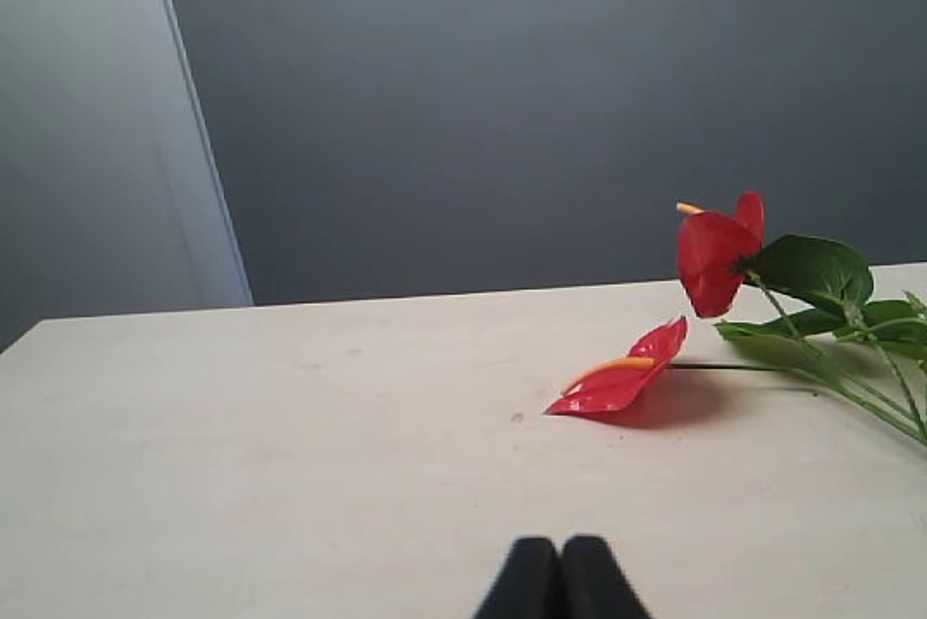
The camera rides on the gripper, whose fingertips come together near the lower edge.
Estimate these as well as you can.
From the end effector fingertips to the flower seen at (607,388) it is 41 cm.
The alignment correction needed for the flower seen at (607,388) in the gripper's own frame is 4 cm right and 12 cm down.
